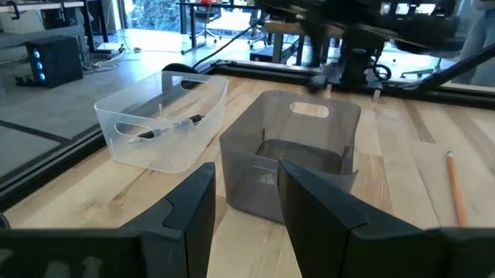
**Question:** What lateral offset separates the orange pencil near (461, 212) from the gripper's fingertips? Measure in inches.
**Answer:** right 10.4 inches

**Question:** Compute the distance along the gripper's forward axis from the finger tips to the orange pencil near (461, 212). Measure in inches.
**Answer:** 6.6 inches

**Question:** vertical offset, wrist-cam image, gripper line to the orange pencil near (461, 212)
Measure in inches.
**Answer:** down 5.8 inches

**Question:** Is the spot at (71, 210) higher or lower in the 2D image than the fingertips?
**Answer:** lower

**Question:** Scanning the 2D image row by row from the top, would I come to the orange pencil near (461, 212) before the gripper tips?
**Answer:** no

